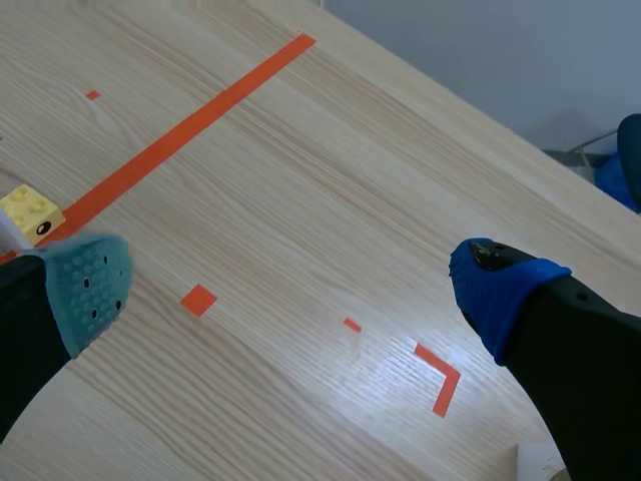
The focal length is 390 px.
Seen from the camera, of the yellow brick at (29, 210) and the point at (160, 83) the further one is the point at (160, 83).
Depth comparison of the point at (215, 38) and the point at (502, 97): the farther is the point at (502, 97).
From the look of it, the point at (586, 86) is 124.0 cm from the camera.
The segment joining the point at (502, 97) and the yellow brick at (29, 210) has a length of 139.9 cm.
Comparing the point at (574, 327) with the point at (527, 19), the object at greater depth is the point at (527, 19).
Between the point at (527, 19) and the point at (160, 83), the distance is 111.7 cm.
In camera coordinates, the point at (124, 349) has a depth of 27.0 cm.
